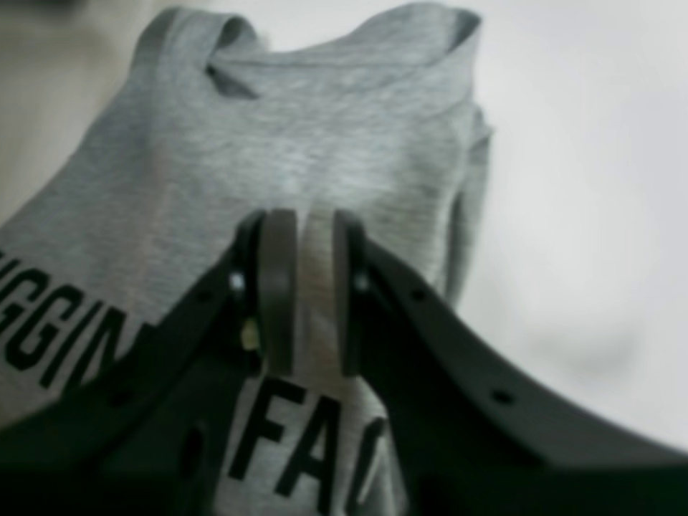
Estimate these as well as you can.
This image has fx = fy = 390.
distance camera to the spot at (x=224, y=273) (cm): 9.0
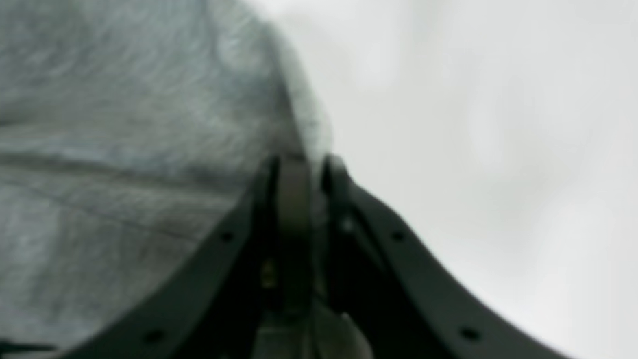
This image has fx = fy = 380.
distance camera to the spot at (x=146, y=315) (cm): 6.1
